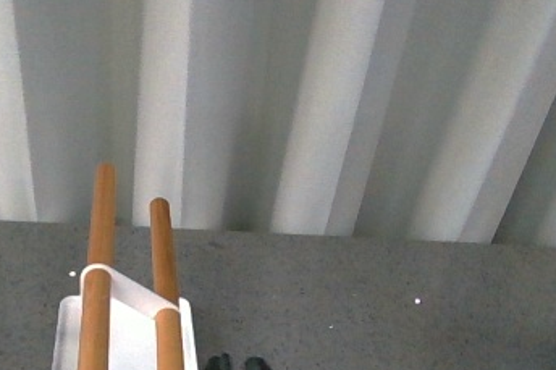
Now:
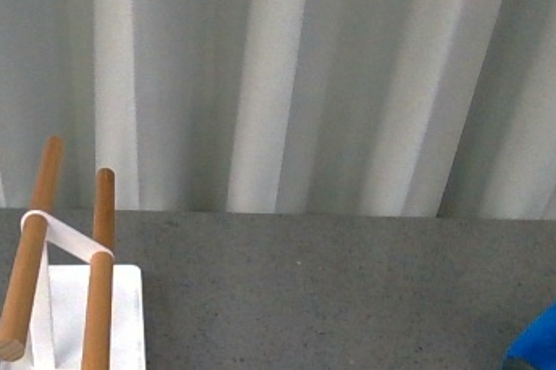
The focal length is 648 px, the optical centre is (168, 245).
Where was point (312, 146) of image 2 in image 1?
[369, 166]
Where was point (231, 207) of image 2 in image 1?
[278, 227]
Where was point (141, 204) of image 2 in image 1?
[183, 221]
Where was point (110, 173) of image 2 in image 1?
[165, 204]
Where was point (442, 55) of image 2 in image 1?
[520, 76]
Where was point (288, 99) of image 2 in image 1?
[350, 118]
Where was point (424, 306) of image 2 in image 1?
[492, 351]
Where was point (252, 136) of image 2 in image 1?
[307, 155]
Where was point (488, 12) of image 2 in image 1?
out of view
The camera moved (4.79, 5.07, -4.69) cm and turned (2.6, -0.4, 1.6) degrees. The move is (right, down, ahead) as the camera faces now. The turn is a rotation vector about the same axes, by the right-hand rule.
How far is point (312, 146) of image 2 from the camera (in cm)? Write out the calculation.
Match in image 1: (369, 166)
Lens distortion: small
Without the rotation = (369, 166) rotated by (-2.6, 0.4, -1.6) degrees = (371, 190)
Shift in x = 371 - 312 = 59 px
Pixels from centre = 371 - 168 = 203 px
Depth = (focal length * move right - pixels from centre * move ahead) / shift = (648 * 4.79 - 203 * (-4.69)) / 59 = (3103.92 - (-952.07)) / 59 = 4055.99 / 59 = 68.7 cm
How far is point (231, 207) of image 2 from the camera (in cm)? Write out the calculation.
Match in image 1: (278, 227)
Lens distortion: small
Without the rotation = (278, 227) rotated by (-2.6, 0.4, -1.6) degrees = (282, 253)
Shift in x = 282 - 231 = 51 px
Pixels from centre = 282 - 168 = 114 px
Depth = (focal length * move right - pixels from centre * move ahead) / shift = (648 * 4.79 - 114 * (-4.69)) / 51 = (3103.92 - (-534.66)) / 51 = 3638.58 / 51 = 71.3 cm
